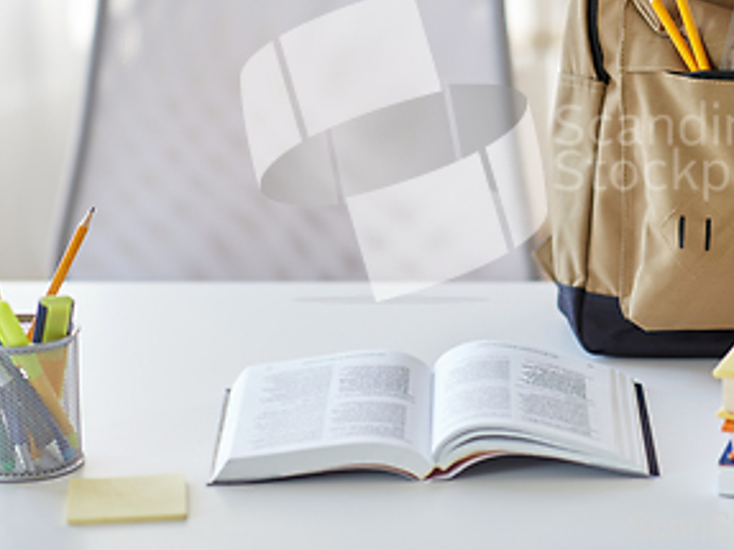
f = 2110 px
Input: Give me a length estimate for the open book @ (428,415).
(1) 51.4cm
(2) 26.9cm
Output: 2
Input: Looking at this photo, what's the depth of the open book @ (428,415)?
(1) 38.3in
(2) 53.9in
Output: 2
